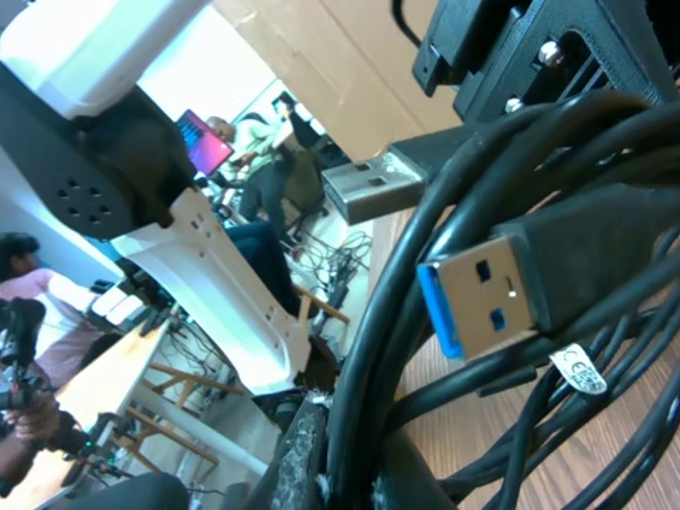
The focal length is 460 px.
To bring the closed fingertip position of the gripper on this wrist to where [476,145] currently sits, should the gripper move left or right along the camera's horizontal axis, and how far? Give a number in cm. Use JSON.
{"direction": "right", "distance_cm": 1.8}

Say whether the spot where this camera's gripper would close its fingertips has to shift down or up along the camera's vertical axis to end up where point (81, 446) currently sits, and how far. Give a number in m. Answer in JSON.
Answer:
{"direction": "down", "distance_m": 0.481}

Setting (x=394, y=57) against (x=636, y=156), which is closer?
(x=636, y=156)

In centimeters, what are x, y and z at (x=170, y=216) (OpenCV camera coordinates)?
(-12.0, -2.8, 33.3)

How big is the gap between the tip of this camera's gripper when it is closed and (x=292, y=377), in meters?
0.334

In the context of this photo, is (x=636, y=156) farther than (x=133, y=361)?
No

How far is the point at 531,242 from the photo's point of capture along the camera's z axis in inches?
2.72

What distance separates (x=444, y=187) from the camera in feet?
0.239

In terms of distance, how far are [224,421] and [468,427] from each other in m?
2.457

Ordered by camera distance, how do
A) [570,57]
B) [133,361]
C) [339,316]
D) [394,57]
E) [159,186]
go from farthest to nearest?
[339,316], [133,361], [394,57], [159,186], [570,57]

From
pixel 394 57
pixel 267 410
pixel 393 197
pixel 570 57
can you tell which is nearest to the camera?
pixel 393 197

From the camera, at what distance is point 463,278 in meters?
0.068

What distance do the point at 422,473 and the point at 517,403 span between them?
0.417 meters

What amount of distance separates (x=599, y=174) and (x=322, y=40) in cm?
83.9

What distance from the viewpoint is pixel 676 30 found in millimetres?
151

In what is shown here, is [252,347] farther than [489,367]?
Yes

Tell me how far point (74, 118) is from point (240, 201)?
3.400m

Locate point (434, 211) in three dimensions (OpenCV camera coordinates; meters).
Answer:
(0.015, -0.007, 0.072)

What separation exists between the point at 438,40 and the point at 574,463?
34.7 centimetres

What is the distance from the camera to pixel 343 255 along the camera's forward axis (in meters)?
3.202

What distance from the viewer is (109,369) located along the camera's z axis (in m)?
1.740

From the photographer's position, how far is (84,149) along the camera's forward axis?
0.937 ft

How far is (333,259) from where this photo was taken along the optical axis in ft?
10.669

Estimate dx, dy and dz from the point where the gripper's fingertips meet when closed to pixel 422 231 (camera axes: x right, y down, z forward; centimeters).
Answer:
(0.8, -3.8, -2.3)

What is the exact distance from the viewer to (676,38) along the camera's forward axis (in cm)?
15.2

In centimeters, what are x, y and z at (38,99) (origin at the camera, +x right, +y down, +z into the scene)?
(-17.6, -9.1, 27.6)

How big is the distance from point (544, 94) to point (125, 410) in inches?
58.36
